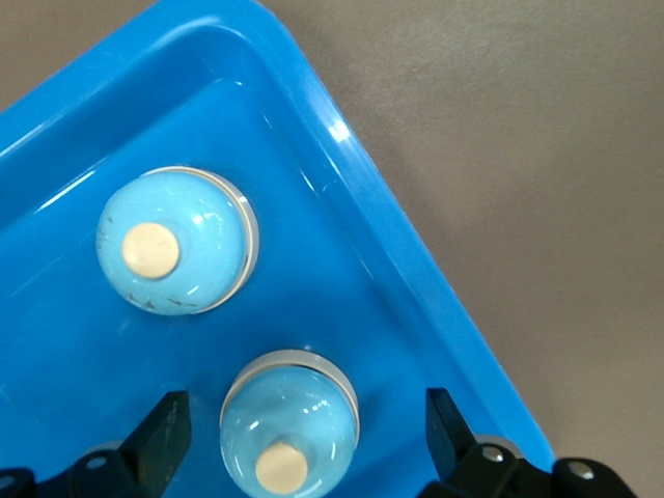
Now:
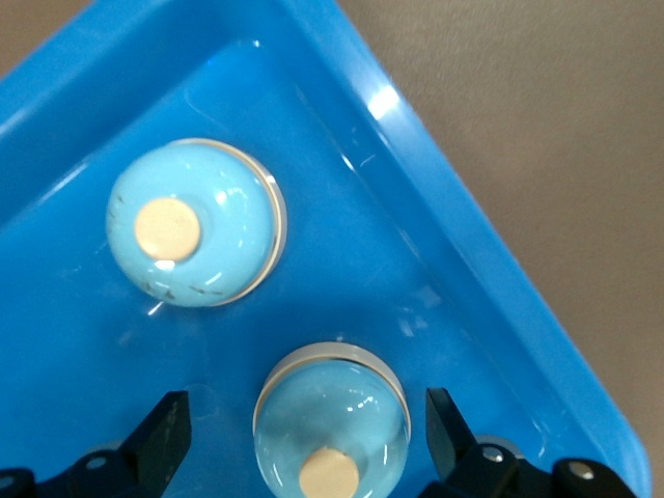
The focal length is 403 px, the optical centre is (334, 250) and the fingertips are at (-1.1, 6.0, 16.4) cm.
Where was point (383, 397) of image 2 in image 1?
[335, 401]
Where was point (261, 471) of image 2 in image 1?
[225, 462]
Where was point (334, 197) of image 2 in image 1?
[300, 218]
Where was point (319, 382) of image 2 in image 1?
[280, 385]
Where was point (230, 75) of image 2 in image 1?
[213, 109]
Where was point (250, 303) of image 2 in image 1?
[224, 311]
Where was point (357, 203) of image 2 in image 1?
[320, 225]
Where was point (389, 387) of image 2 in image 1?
[342, 392]
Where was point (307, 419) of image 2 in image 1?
[267, 417]
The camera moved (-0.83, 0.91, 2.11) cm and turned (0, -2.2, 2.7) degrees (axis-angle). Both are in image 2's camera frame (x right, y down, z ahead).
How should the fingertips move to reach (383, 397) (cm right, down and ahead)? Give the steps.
Match in image 1: (335, 401)
Lens distortion: small
Without the rotation = (335, 401) rotated by (0, 2.2, -2.7) degrees = (358, 401)
Parallax in x = 358 - 383 = -25 px
Pixels from centre = 358 - 334 = 24 px
Depth = (focal length * move right - pixels from centre * move ahead) / parallax = (403 * (-0.83) - 24 * 2.11) / (-25) = (-334.49 - 50.64) / (-25) = -385.13 / (-25) = 15.4 cm
Right of the camera = (x - centre x) * depth / focal length = (383 - 334) * 15.4 / 403 = 1.9 cm
Down from the camera = (y - centre y) * depth / focal length = (397 - 250) * 15.4 / 403 = 5.6 cm
From the fingertips = (right, down, depth) - fingertips = (1.9, 5.6, 15.4) - (-1.1, 6.0, 16.4) = (3.0, -0.4, -1.0) cm
Between the fingers? maybe
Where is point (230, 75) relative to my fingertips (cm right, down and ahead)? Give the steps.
Match in image 1: (213, 109)
Lens distortion: small
Without the rotation = (213, 109) rotated by (0, 2.2, -2.7) degrees = (223, 116)
Parallax in y = 116 - 75 = 41 px
Pixels from centre = 116 - 250 = -134 px
Depth = (focal length * move down - pixels from centre * move ahead) / parallax = (403 * 0.91 - (-134) * 2.11) / 41 = (366.73 - (-282.74)) / 41 = 649.47 / 41 = 15.8 cm
Right of the camera = (x - centre x) * depth / focal length = (230 - 334) * 15.8 / 403 = -4.1 cm
Down from the camera = (y - centre y) * depth / focal length = (75 - 250) * 15.8 / 403 = -6.9 cm
From the fingertips = (right, down, depth) - fingertips = (-4.1, -6.9, 15.8) - (-1.1, 6.0, 16.4) = (-3.0, -12.9, -0.6) cm
Between the fingers? no
